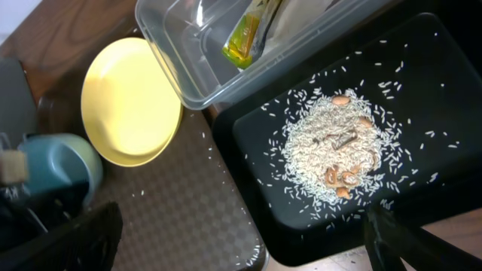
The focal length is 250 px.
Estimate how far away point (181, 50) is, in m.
0.283
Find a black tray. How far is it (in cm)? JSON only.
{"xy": [442, 108], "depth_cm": 23.6}
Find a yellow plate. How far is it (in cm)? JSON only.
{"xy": [131, 106], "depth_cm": 37.1}
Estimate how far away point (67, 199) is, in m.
0.324
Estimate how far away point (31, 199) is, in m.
0.284
